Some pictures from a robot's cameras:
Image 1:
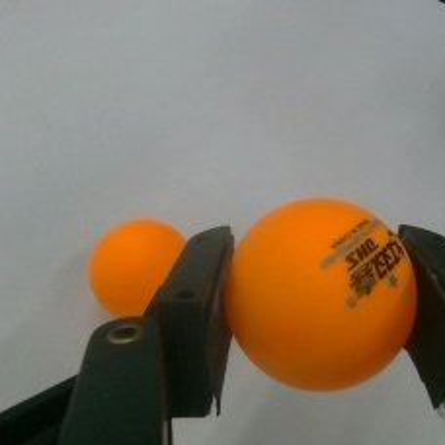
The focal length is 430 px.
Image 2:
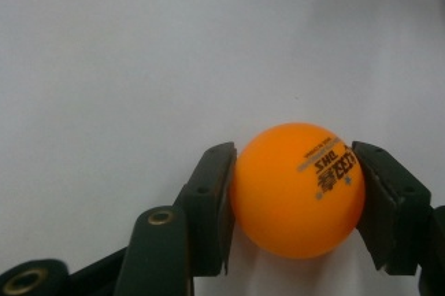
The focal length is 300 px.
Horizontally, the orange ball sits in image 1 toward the right.
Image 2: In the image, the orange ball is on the right.
